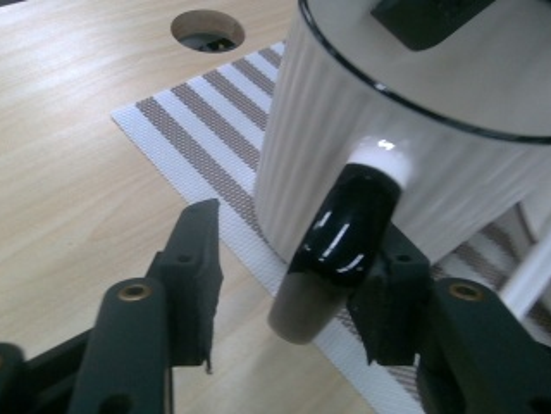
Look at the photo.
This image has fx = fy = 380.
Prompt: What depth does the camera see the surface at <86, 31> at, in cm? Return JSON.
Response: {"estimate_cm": 22.0}

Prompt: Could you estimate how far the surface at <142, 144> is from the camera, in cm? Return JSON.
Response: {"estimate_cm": 18.1}

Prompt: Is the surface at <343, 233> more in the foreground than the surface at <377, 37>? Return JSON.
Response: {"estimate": true}

